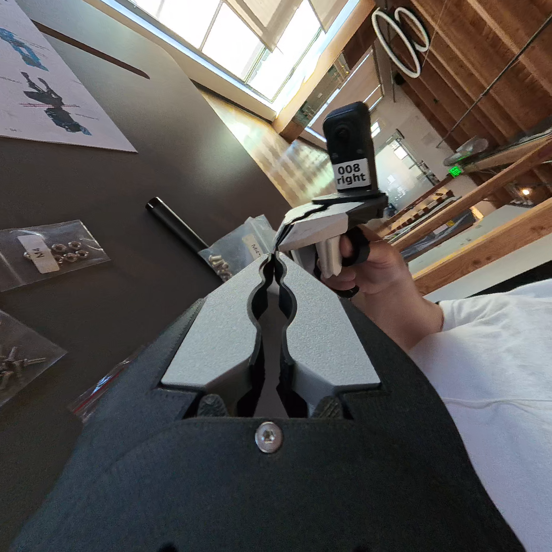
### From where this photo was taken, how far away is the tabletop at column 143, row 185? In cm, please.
25.5 centimetres

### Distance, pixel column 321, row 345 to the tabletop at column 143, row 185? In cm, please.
27.0 centimetres

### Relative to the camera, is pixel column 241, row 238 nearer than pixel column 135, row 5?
yes

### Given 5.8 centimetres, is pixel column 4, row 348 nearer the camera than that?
no

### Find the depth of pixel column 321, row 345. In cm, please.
7.5 centimetres

